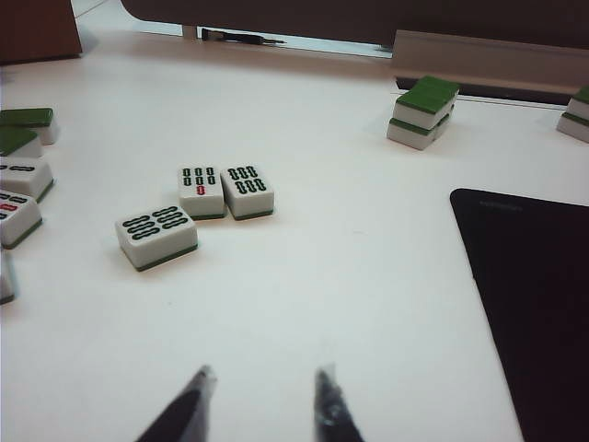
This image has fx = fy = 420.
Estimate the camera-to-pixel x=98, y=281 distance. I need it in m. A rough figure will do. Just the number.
0.27

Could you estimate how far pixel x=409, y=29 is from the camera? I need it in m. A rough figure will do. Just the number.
0.66

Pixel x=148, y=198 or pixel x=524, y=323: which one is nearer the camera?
pixel x=524, y=323

